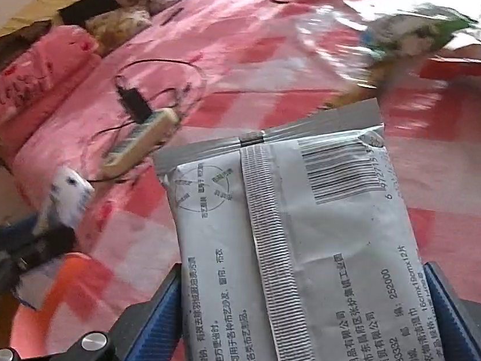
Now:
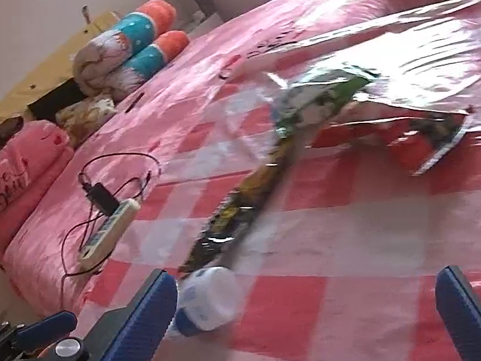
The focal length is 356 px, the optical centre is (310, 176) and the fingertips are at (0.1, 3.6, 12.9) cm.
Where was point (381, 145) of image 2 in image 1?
out of view
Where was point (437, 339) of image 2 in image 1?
out of view
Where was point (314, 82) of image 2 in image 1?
[416, 13]
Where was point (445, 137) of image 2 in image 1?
out of view
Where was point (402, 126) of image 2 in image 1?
out of view
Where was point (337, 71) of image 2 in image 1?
[438, 8]
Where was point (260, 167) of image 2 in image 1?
[351, 87]
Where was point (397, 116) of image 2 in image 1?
out of view
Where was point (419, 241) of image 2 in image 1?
out of view
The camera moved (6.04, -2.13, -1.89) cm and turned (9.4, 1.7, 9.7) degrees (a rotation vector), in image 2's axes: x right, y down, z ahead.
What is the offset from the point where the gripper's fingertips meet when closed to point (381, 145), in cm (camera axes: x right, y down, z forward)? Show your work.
Match in image 1: out of view, so can't triangulate
Depth by eye ≈ 26.4 cm
Right of the camera = (x − centre x) × depth / focal length = (381 − 310) × 26.4 / 356 = 5.3 cm
Down from the camera = (y − centre y) × depth / focal length = (145 − 176) × 26.4 / 356 = -2.3 cm
Offset = (right, down, depth) − fingertips = (5.3, -2.3, 26.4) − (0.1, 3.6, 12.9) = (5.2, -5.9, 13.5) cm
Between the fingers? no
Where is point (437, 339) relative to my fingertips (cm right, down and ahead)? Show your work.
Match in image 1: out of view, so can't triangulate
Depth by eye ≈ 15.2 cm
Right of the camera ≈ 6.2 cm
Down from the camera ≈ 7.9 cm
Offset = (right, down, depth) − fingertips = (6.2, 7.9, 15.2) − (0.1, 3.6, 12.9) = (6.1, 4.3, 2.3) cm
Between the fingers? no
